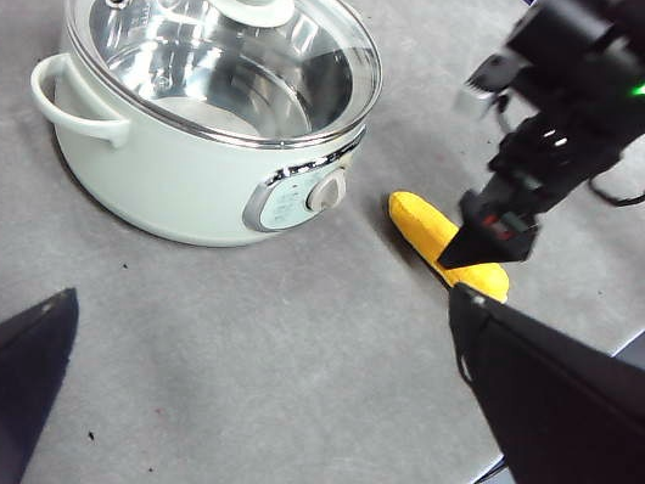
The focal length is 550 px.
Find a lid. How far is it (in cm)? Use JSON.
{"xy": [219, 69], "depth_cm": 51.2}
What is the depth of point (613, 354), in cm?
51.3
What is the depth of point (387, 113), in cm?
64.4
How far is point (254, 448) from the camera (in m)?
0.367
